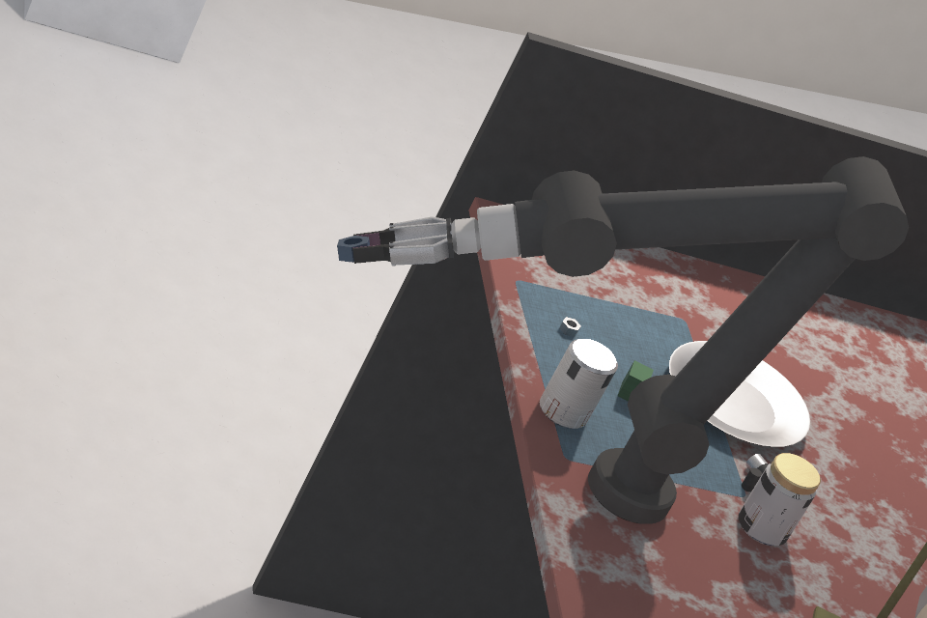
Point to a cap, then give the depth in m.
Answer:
(751, 479), 4.153 m

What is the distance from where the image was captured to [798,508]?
4.039 metres

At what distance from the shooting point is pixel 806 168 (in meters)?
4.618

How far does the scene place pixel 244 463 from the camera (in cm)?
531.2

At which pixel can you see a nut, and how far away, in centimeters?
[570, 326], 428.7 centimeters

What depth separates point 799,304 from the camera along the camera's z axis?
3.823 m

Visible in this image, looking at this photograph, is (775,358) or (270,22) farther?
(270,22)

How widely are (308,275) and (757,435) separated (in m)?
1.768

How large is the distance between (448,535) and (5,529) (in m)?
0.746

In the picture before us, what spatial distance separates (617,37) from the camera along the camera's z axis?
279.19 inches

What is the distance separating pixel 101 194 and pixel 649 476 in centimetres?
210.2

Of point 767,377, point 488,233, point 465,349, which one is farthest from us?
point 465,349

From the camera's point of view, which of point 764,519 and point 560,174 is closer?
point 560,174

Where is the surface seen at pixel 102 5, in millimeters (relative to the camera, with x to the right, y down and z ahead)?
(-756, -636, 6170)

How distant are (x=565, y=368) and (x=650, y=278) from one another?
0.483 metres

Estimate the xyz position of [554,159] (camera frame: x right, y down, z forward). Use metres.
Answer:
(0.141, -0.231, 4.551)

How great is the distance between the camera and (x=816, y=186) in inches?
147.69

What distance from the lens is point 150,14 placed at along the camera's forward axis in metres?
6.197

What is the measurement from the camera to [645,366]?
166.65 inches
